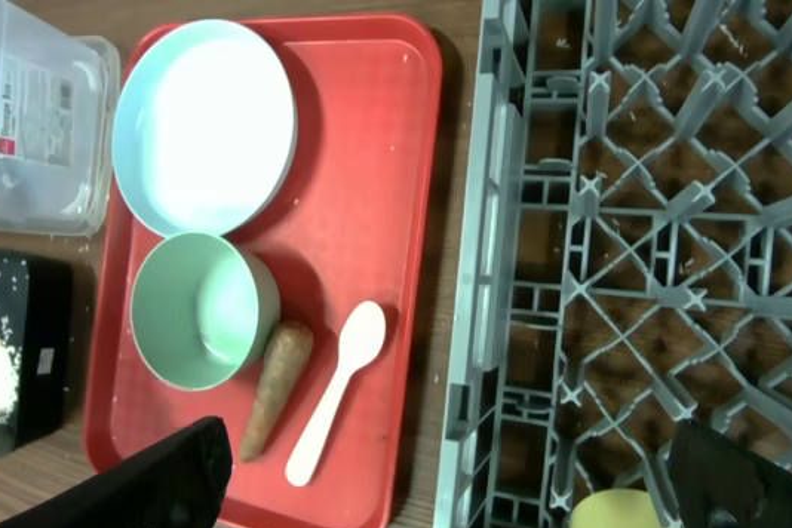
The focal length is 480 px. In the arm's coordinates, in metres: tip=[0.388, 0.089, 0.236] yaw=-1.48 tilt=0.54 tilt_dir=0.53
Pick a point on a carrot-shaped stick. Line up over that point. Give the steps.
Carrot-shaped stick: pixel (291, 341)
Spot straight below the gripper: (538, 338)
Offset right in the picture ≈ -0.175 m
Offset up in the picture ≈ -0.006 m
Picture right, in the arm's axes = (cos(yaw), sin(yaw)) = (cos(-1.48), sin(-1.48)) = (0.091, -0.996)
Picture up, in the arm's axes = (-sin(yaw), cos(yaw)) = (0.996, 0.091)
Move = offset right × picture right + offset up × picture up = -0.175 × (0.091, -0.996) + (-0.006) × (0.996, 0.091) = (-0.022, 0.174) m
Goal = tip + move = (0.388, 0.089) + (-0.022, 0.174) = (0.366, 0.263) m
Distance to move = √((-0.022)² + 0.174²) = 0.175 m
Lined up before moving (within 0.02 m)? 0.175 ≥ 0.02, so no
